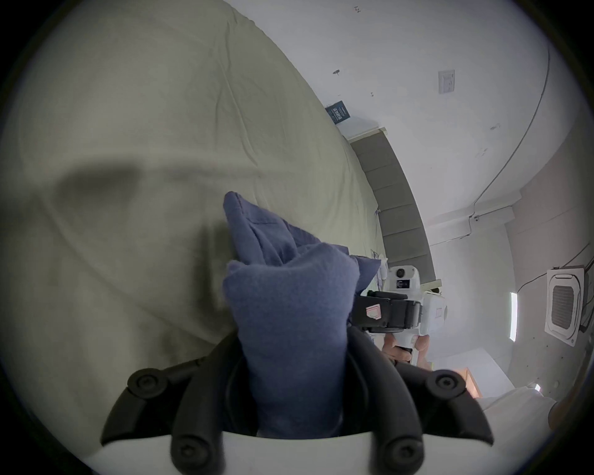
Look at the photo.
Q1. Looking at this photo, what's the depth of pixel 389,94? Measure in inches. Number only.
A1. 33.2

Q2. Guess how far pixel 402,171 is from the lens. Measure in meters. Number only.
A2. 1.003

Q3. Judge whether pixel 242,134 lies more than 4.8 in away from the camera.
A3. yes

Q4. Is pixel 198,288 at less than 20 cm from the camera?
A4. yes

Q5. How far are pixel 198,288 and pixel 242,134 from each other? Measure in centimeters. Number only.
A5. 15.4

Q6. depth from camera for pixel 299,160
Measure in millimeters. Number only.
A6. 274

